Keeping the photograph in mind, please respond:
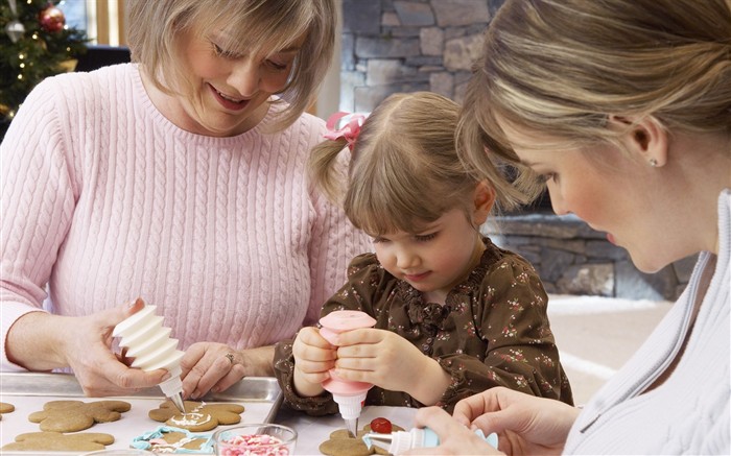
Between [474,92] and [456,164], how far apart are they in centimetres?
44

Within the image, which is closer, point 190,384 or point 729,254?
point 729,254

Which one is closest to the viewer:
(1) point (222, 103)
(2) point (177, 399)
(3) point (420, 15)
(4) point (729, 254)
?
(4) point (729, 254)

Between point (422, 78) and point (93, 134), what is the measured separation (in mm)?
4847

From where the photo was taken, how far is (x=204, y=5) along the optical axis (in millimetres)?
1502

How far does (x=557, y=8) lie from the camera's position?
87 centimetres

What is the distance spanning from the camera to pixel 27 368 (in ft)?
4.86

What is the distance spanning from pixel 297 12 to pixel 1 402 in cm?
81

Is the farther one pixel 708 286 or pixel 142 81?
pixel 142 81

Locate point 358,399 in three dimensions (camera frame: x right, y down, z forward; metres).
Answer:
(-0.01, 0.23, 1.15)

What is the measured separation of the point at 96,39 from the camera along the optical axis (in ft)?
16.0

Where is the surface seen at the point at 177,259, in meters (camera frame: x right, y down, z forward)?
(-0.36, 0.06, 1.65)

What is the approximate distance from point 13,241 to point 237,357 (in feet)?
1.57

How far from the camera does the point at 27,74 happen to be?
3.87 meters

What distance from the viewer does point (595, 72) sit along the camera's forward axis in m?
0.85

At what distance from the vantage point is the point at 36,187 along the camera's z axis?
1598mm

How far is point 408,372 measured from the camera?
123 cm

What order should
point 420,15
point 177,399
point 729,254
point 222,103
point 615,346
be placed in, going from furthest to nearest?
point 420,15
point 615,346
point 222,103
point 177,399
point 729,254

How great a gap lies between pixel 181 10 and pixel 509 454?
928 millimetres

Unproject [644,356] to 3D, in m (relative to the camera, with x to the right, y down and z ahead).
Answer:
(0.33, 0.15, 1.02)

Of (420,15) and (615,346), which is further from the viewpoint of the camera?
(420,15)

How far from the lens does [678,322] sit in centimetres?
99

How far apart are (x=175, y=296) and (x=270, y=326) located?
0.64 ft
